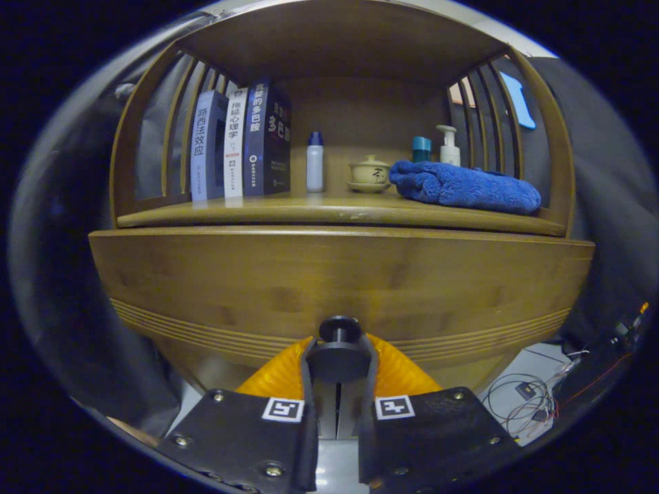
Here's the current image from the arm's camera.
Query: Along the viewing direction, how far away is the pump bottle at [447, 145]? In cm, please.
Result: 38.1 centimetres
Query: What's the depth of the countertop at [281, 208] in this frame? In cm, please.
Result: 17.7 centimetres
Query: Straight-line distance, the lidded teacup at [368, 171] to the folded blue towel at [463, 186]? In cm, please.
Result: 21.9 centimetres
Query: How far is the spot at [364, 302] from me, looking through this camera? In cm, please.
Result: 15.2 centimetres
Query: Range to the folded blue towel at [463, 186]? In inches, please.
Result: 7.6 inches
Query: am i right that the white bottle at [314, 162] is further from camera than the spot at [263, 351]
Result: yes
